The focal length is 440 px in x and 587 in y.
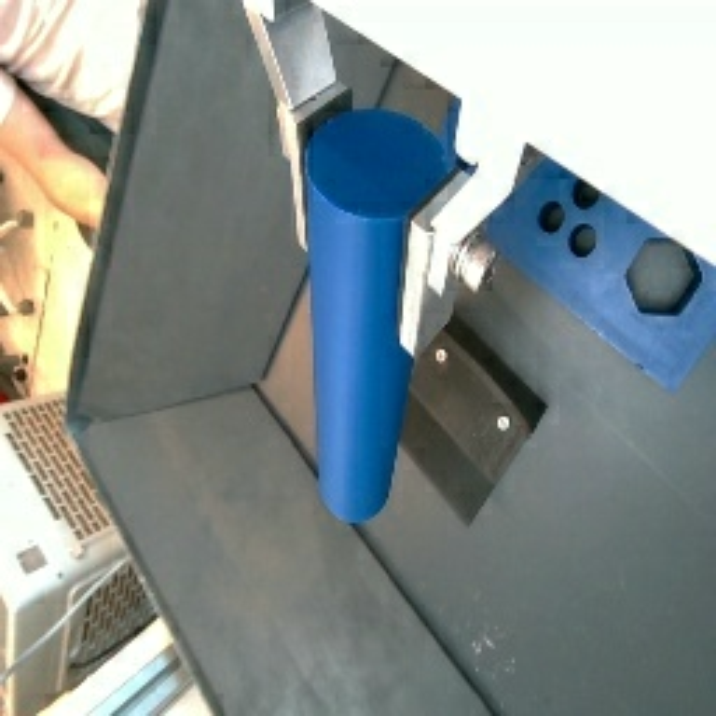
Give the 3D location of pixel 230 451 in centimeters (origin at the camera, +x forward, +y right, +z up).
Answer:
(55.4, -15.1, -8.9)

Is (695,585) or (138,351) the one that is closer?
(695,585)

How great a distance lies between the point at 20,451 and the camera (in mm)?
1027

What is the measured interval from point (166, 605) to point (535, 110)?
547mm

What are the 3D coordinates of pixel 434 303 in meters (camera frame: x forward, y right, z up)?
(0.120, 0.023, 0.011)

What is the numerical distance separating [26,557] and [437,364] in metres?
0.915

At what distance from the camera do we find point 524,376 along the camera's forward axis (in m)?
0.404

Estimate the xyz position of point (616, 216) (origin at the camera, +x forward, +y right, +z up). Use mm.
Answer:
(311, 192, 76)

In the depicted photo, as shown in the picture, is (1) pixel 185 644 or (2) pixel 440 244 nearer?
(2) pixel 440 244

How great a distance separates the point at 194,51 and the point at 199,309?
0.211 m

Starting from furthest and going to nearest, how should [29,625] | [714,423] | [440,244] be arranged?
[29,625], [714,423], [440,244]

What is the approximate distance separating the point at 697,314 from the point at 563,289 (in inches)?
3.31

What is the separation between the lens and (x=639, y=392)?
35.7 centimetres

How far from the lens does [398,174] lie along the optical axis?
11.7 cm

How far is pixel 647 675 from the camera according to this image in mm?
374

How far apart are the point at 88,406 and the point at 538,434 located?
0.542 meters

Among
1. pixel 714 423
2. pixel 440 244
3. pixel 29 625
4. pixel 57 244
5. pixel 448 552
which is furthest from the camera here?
pixel 57 244

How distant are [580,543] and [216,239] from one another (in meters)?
0.436

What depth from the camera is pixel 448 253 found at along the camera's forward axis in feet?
0.334

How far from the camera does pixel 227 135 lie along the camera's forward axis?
44.5cm

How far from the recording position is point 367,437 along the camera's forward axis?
6.75 inches

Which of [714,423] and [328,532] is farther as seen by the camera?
[328,532]

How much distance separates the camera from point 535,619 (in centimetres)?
42.1
